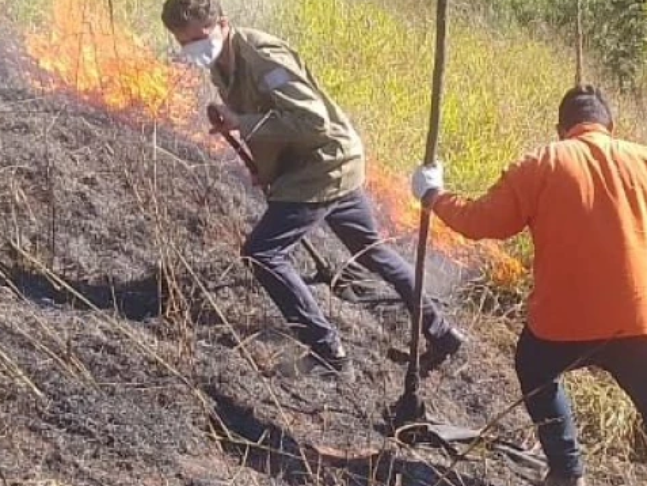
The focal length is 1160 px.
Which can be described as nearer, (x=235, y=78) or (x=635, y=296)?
(x=635, y=296)

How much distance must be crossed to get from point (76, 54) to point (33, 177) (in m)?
1.21

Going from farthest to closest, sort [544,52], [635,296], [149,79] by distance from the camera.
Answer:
[544,52] > [149,79] > [635,296]

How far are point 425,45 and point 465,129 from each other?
5.00 feet

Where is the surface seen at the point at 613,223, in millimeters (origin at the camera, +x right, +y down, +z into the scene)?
(886, -60, 3494)

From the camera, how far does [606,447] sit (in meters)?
4.52

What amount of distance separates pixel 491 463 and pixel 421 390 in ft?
1.67

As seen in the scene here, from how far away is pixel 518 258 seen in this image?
5761mm

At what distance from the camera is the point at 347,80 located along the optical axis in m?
7.14

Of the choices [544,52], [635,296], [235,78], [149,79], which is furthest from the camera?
[544,52]

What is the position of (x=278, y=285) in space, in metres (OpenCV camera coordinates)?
(-0.15, 0.15, 4.06)

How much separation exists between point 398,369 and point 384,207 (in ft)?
4.04

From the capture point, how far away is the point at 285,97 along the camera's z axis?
13.1ft

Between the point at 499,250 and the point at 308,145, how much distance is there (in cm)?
194

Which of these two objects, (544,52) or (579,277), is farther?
(544,52)

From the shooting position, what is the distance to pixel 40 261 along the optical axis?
14.6ft

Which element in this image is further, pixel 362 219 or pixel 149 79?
pixel 149 79

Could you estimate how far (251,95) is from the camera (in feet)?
13.5

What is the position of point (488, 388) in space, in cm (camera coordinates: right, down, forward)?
(68, 60, 477)

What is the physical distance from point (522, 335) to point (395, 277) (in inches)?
26.0

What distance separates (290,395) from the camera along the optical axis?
4245mm

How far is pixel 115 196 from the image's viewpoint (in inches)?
197

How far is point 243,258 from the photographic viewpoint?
407 cm
